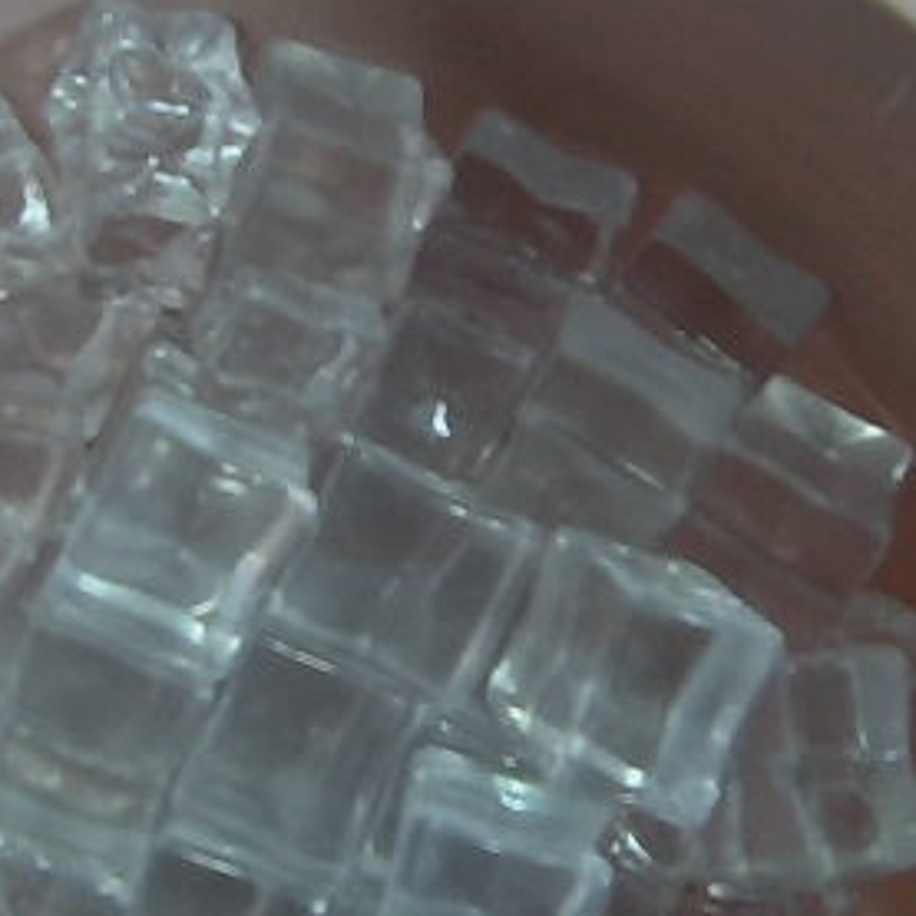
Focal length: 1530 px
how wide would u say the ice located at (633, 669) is 1.1 inches
